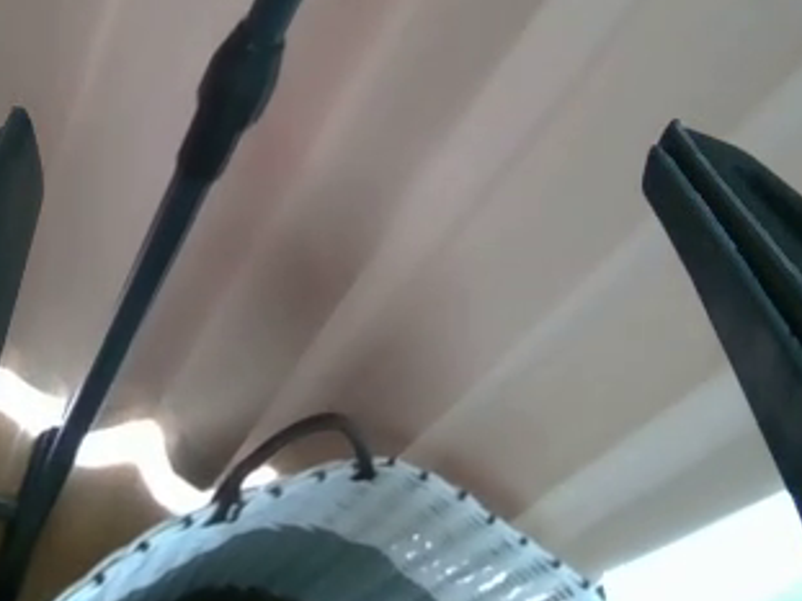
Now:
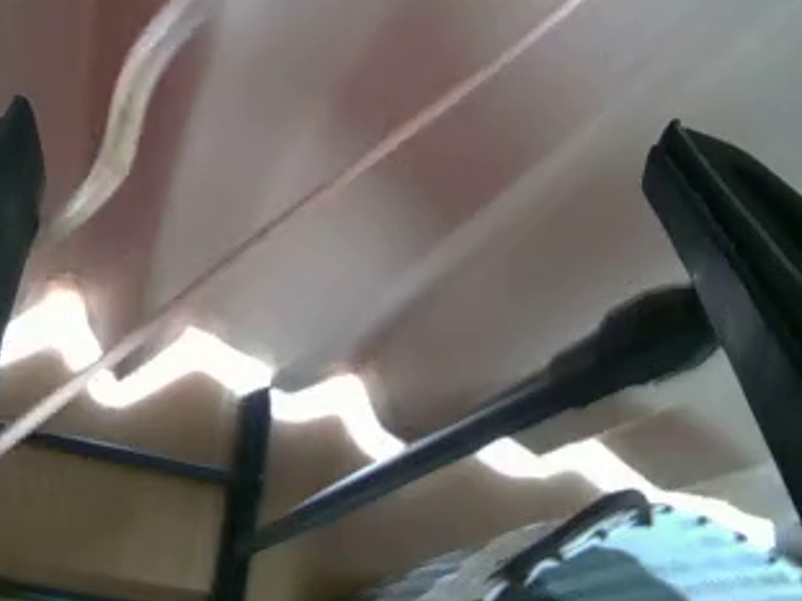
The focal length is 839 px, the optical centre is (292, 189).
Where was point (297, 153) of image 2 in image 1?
[66, 129]
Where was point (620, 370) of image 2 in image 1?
[210, 132]
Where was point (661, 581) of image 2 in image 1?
[415, 583]
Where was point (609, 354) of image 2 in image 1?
[204, 122]
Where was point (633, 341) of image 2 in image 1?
[215, 99]
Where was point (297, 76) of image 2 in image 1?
[55, 36]
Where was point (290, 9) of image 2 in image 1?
out of view
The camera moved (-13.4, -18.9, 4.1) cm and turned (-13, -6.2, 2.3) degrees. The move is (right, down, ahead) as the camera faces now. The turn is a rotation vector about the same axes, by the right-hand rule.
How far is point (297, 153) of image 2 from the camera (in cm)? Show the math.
Same point in image 1: (66, 129)
Lens distortion: small
With the camera's turn undone = (66, 129) rotated by (13, 6.2, -2.3) degrees = (148, -58)
Disparity in y = -58 - 153 = -211 px
Pixels from centre = -58 - 189 = -247 px
Depth = (focal length * move down - pixels from centre * move ahead) / disparity = (839 * (-18.9) - (-247) * 4.1) / (-211) = (-15857.1 - (-1012.7)) / (-211) = -14844.4 / (-211) = 70.4 cm
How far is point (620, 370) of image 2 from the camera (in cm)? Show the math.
Same point in image 1: (210, 132)
Lens distortion: small
With the camera's turn undone = (210, 132) rotated by (13, 6.2, -2.3) degrees = (294, -63)
Disparity in y = -63 - 370 = -433 px
Pixels from centre = -63 - 189 = -252 px
Depth = (focal length * move down - pixels from centre * move ahead) / disparity = (839 * (-18.9) - (-252) * 4.1) / (-433) = (-15857.1 - (-1033.2)) / (-433) = -14823.9 / (-433) = 34.2 cm
